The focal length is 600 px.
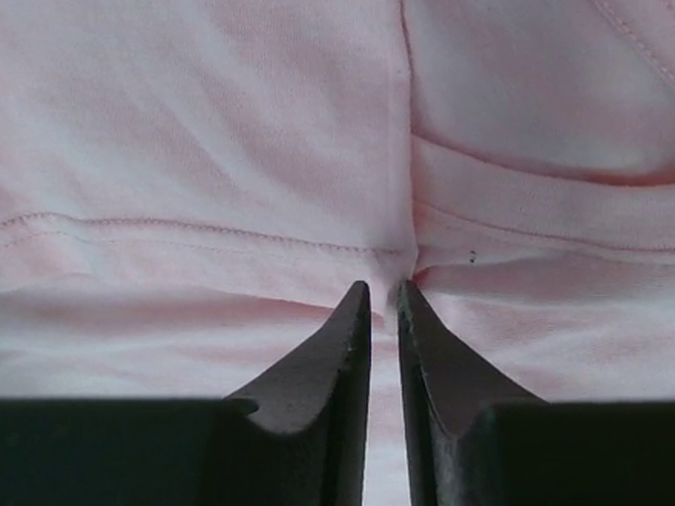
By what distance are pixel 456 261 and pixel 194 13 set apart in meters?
0.08

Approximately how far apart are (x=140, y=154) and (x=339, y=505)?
0.12 metres

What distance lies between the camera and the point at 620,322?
5.57 inches

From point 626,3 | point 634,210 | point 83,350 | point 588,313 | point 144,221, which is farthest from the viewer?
point 83,350

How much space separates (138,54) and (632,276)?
12.3 cm

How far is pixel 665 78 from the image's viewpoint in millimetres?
105

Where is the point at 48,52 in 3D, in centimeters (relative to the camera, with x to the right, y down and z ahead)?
(-7.1, -4.9, 14.8)

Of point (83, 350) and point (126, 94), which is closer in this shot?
point (126, 94)

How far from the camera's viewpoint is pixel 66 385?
252 mm

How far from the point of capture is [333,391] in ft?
0.27

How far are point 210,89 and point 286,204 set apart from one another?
0.105ft

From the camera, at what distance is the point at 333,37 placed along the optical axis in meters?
0.12

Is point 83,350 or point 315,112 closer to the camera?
point 315,112

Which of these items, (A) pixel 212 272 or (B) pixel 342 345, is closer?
(B) pixel 342 345

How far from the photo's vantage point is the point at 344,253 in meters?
0.15

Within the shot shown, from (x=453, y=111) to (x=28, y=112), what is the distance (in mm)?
113

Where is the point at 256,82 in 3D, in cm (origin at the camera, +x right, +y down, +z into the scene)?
(-1.7, -3.8, 13.0)

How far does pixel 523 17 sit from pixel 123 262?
0.443 ft

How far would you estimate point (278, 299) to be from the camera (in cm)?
17.6

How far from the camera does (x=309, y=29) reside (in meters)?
0.12

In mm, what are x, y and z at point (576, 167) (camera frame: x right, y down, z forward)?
(50, -18, 121)

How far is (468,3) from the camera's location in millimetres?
107

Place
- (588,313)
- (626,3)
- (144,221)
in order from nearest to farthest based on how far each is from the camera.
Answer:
(626,3)
(588,313)
(144,221)
